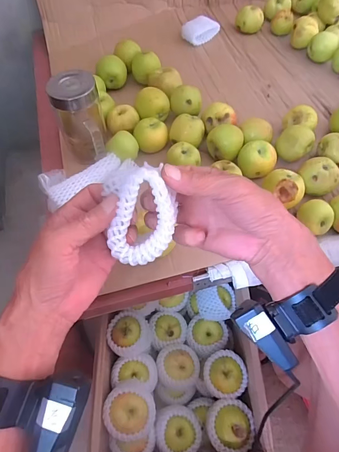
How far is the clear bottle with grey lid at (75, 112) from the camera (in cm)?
51.9
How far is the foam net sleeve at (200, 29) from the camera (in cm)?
75.5
